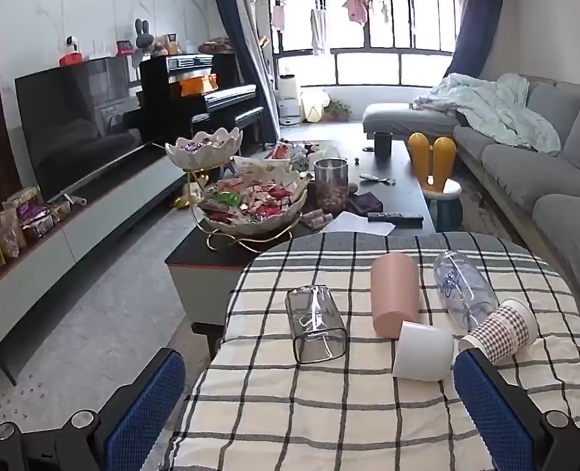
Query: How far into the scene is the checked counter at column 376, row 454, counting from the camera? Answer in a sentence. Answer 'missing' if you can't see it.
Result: I'd estimate 10.5 in.
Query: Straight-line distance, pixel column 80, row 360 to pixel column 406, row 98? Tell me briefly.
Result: Estimated: 189.2 in.
